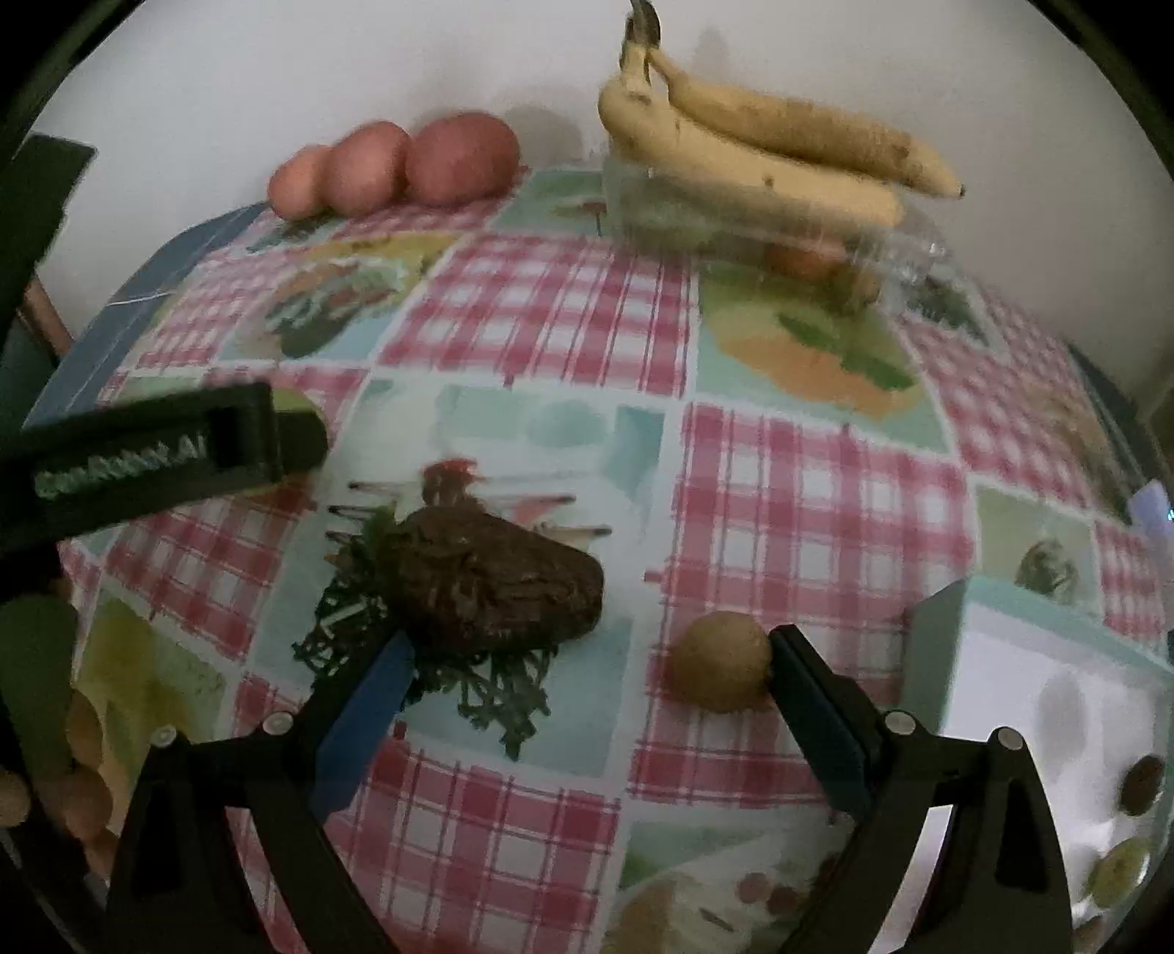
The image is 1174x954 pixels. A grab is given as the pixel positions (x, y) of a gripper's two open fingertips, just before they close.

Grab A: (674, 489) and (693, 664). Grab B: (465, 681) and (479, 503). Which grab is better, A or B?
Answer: B

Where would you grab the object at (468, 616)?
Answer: [[493, 489], [495, 696]]

